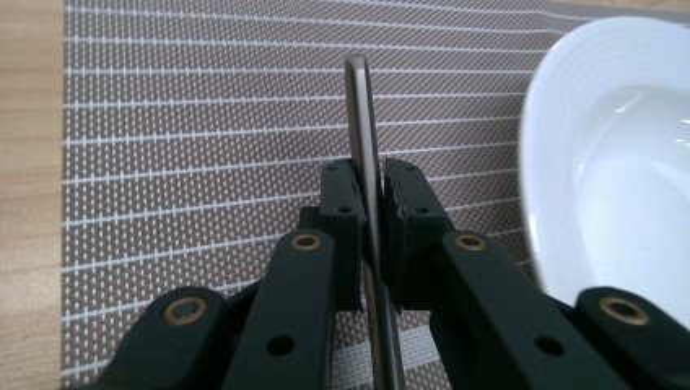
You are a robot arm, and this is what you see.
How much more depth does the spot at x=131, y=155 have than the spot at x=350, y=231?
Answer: Something like 3.0 cm.
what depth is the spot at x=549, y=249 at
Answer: Looks like 9.8 cm.
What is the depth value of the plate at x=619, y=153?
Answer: The camera is 16.3 cm from the plate at x=619, y=153.
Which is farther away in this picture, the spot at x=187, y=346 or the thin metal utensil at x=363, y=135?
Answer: The thin metal utensil at x=363, y=135 is the farther one.
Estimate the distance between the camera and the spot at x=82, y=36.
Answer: Estimated at 11.8 cm.
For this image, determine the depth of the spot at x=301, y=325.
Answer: The depth is 5.4 cm.
